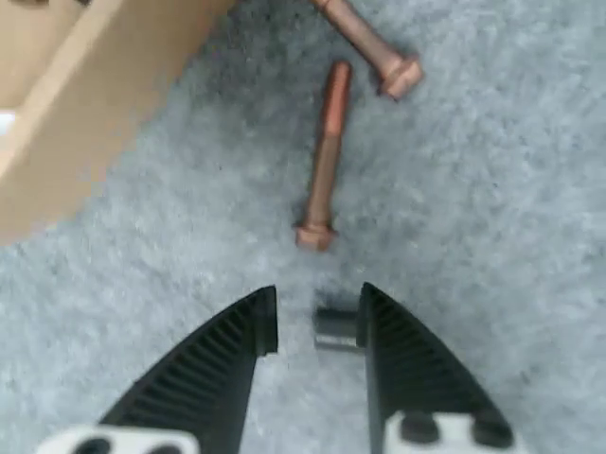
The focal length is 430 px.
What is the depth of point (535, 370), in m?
0.20
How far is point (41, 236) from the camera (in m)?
0.20
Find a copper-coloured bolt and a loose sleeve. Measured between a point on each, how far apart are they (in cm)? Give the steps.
Copper-coloured bolt: at (324, 156), depth: about 17.4 cm
Loose sleeve: at (333, 329), depth: about 18.5 cm
Offset in the image plane: about 7.3 cm
Depth offset = 18.5 - 17.4 = 1.1 cm
Straight-line distance = sqrt(offset in the image plane^2 + depth offset^2) = sqrt(7.3^2 + 1.1^2) = 7.4 cm
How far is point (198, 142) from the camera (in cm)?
18.7
